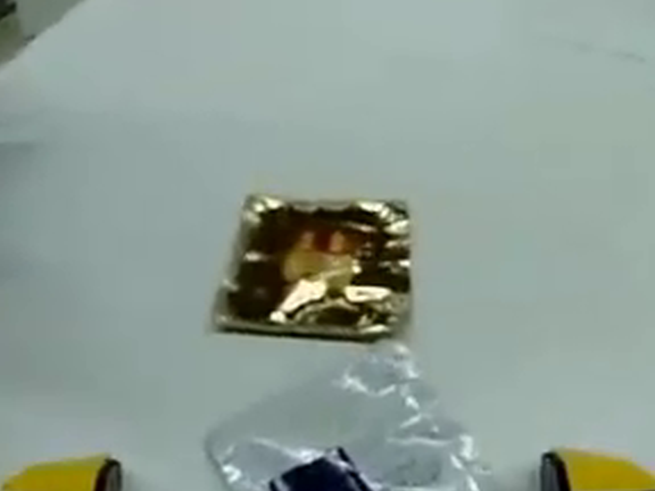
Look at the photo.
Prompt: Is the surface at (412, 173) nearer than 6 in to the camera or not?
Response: No

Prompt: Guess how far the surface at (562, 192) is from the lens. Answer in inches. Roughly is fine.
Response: 8 in

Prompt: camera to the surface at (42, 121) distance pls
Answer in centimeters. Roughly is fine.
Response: 25 cm

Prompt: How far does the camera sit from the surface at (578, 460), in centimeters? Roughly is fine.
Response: 9 cm

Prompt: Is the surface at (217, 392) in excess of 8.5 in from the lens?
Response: No

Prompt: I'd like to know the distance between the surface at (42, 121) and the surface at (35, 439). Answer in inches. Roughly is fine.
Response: 8 in

